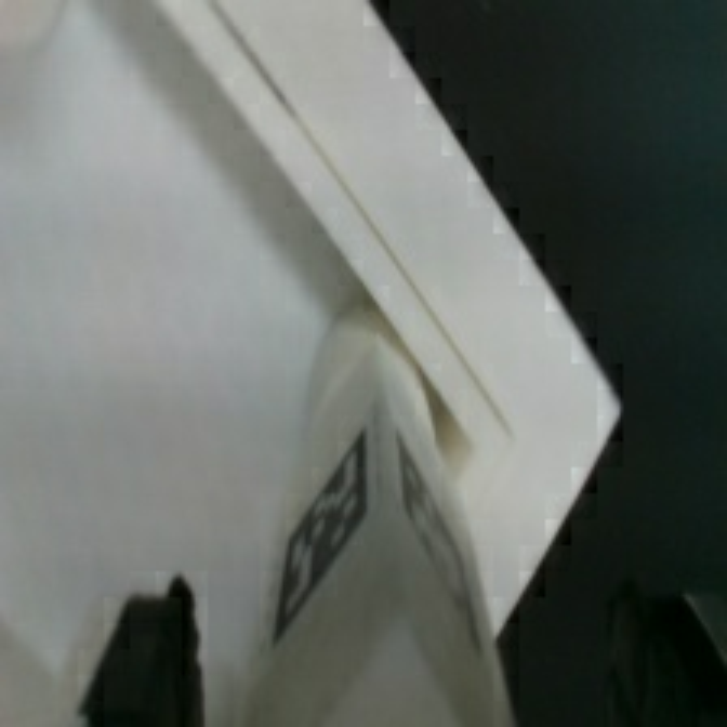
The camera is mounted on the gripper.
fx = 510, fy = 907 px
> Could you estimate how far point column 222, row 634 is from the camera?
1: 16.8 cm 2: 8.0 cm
1
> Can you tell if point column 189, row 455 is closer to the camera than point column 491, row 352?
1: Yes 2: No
2
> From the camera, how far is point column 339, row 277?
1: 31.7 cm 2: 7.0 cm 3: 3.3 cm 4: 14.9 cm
4
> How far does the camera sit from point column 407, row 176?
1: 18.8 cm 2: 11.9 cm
2
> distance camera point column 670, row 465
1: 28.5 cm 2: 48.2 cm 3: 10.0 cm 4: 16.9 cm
4
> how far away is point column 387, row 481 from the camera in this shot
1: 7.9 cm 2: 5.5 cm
1
